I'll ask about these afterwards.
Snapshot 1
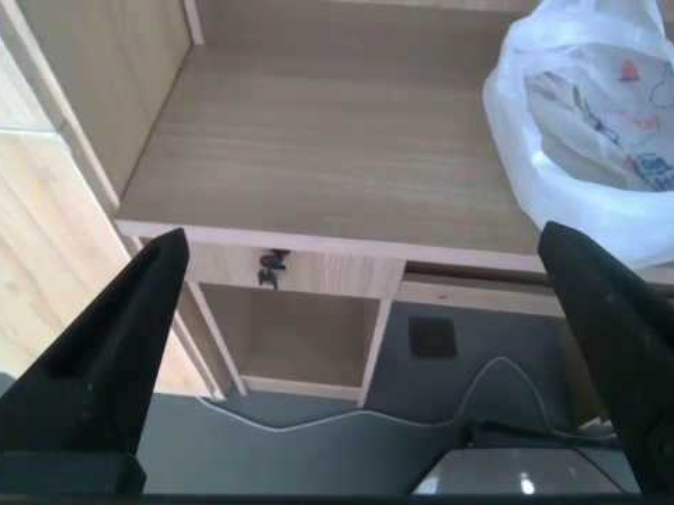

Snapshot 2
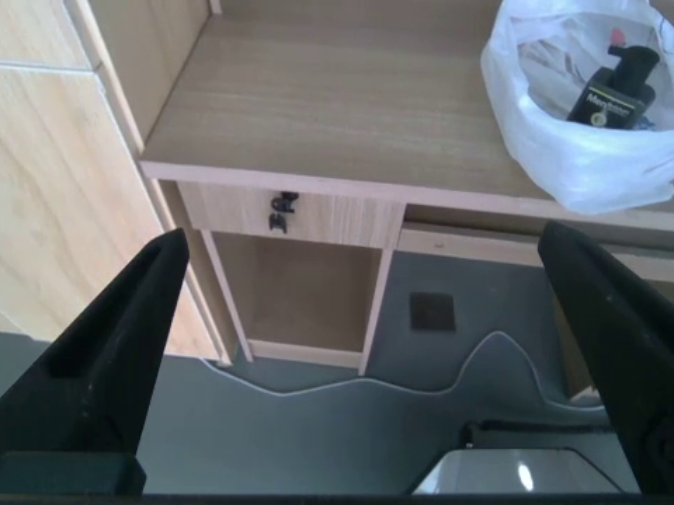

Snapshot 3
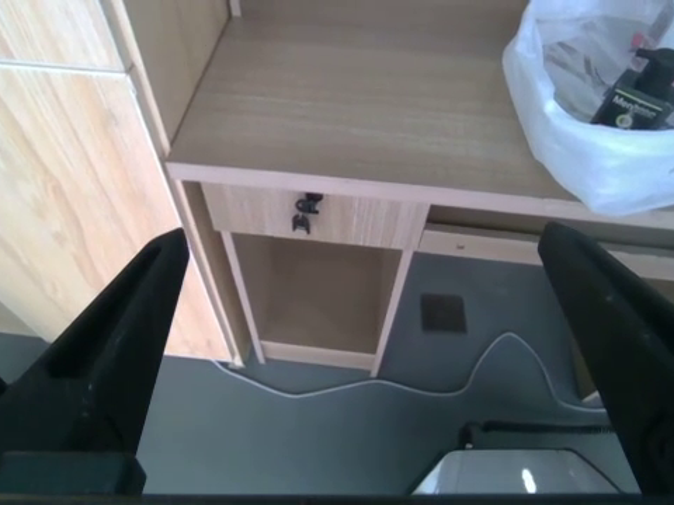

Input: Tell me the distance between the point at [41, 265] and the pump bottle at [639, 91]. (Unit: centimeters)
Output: 88.0 cm
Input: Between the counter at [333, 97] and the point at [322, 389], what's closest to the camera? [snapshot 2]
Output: the counter at [333, 97]
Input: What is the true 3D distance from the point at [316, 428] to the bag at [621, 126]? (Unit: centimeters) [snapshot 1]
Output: 82.4 cm
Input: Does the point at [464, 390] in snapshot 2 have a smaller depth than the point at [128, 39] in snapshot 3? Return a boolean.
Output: false
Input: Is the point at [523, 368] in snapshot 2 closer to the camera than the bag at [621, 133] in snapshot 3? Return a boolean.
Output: false
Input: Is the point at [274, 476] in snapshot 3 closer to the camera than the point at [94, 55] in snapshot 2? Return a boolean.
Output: false
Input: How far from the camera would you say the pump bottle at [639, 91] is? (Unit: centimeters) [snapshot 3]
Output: 49.4 cm
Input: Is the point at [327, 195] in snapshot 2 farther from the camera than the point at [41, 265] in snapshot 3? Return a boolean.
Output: false
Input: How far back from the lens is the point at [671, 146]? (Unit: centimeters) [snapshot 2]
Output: 46.2 cm
